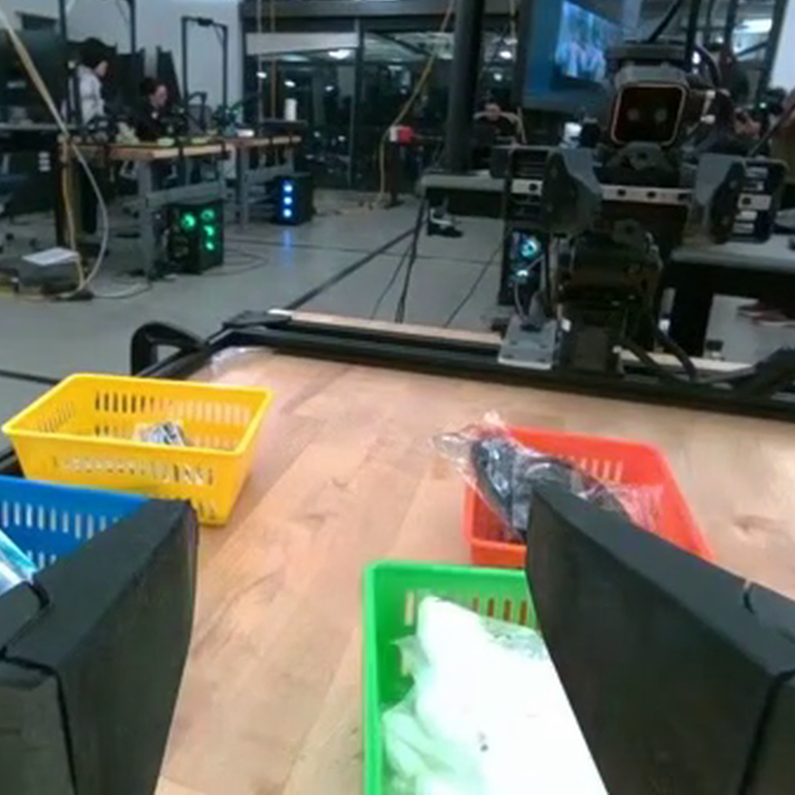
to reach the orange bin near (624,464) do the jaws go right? Yes
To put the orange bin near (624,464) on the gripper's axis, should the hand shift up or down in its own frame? down
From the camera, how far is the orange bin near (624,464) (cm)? 45.9
